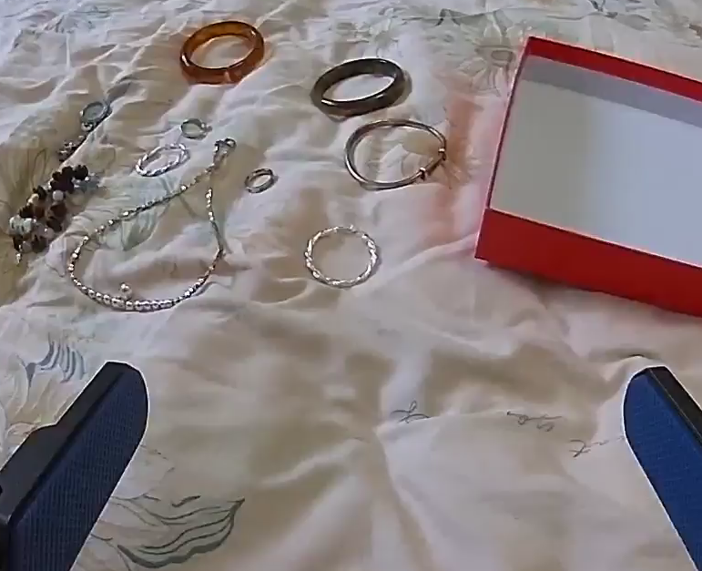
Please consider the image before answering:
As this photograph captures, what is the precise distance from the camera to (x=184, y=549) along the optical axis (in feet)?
0.64

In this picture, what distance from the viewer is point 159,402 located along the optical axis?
229 millimetres

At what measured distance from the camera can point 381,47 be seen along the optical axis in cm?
46.7

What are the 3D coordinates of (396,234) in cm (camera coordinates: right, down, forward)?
(2.6, -2.9, 32.2)

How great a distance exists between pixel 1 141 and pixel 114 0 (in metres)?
0.28

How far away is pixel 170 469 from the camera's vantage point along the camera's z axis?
21.1 cm

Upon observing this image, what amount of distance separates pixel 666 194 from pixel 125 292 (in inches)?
13.61

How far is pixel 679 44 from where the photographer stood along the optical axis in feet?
1.56

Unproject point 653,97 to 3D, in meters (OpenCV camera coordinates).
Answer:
(0.237, -0.141, 0.376)

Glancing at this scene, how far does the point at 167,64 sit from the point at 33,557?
453 millimetres

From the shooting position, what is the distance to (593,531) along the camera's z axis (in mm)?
197

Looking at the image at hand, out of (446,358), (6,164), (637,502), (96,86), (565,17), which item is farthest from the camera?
(565,17)

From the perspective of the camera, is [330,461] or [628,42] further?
[628,42]

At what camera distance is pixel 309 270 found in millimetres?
308

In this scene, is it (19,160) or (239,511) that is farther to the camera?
(19,160)

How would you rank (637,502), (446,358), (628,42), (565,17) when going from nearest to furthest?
(637,502) < (446,358) < (628,42) < (565,17)

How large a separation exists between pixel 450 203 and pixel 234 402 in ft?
0.59

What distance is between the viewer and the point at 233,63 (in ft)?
1.47

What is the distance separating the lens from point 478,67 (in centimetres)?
43.2

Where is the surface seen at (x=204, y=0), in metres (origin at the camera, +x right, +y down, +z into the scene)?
(-0.167, -0.308, 0.548)

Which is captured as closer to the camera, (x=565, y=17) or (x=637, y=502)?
(x=637, y=502)

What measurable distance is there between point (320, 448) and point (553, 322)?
133mm

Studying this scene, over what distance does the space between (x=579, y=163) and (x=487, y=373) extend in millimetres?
178
